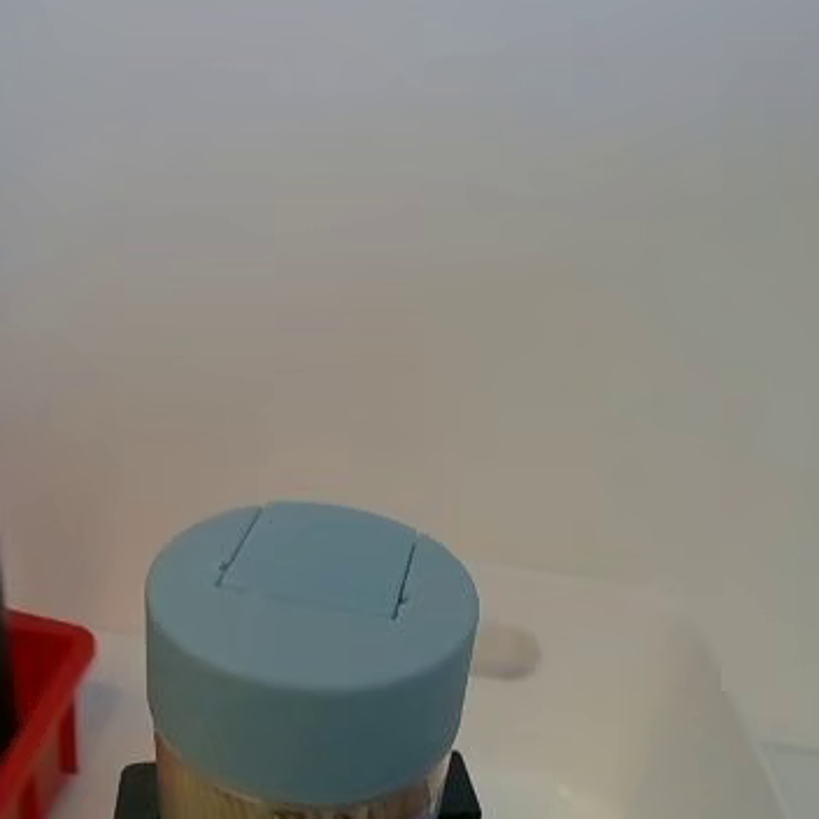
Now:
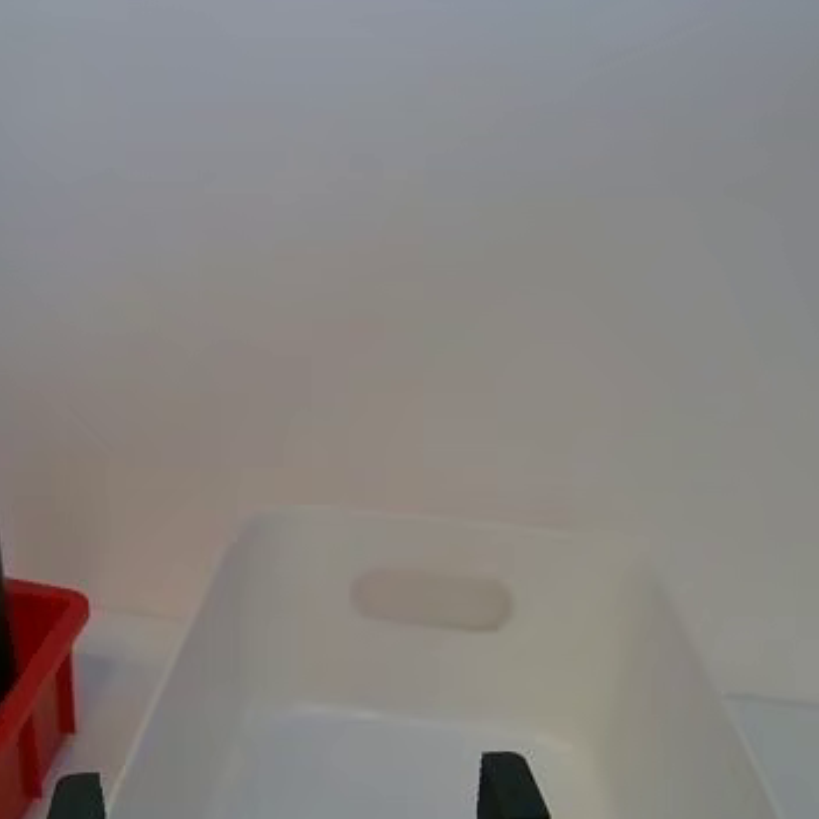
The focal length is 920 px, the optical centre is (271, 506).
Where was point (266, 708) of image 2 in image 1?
hidden
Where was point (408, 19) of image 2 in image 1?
[455, 30]
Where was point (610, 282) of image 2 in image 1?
[657, 318]
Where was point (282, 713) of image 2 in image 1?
hidden
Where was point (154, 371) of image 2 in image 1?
[167, 391]
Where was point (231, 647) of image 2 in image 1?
hidden
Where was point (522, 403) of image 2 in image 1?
[555, 439]
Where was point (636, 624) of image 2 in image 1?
[672, 684]
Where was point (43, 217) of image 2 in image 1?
[52, 226]
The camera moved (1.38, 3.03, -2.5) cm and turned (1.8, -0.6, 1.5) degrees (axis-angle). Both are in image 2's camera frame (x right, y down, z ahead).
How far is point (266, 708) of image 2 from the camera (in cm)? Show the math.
Match in image 1: hidden, so can't triangulate
Estimated depth: about 46.4 cm
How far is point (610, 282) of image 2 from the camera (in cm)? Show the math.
Match in image 1: (657, 318)
Lens distortion: small
Without the rotation = (657, 318) rotated by (-1.8, 0.6, -1.5) degrees = (661, 337)
Disparity in y = 337 - 282 = 55 px
Pixels from centre = 337 - 506 = -169 px
Depth = (focal length * move down - pixels from centre * move ahead) / disparity = (920 * 3.03 - (-169) * (-2.5)) / 55 = (2787.6 - 422.5) / 55 = 2365.1 / 55 = 43.0 cm
